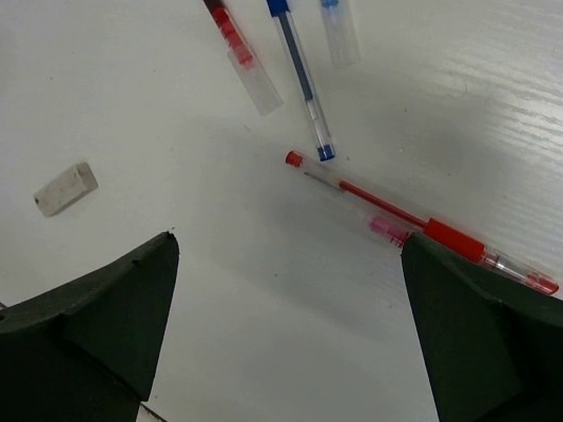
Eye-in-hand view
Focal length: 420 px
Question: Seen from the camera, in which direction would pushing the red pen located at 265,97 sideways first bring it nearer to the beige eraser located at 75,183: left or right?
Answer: left

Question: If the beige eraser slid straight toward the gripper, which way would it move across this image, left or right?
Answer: right

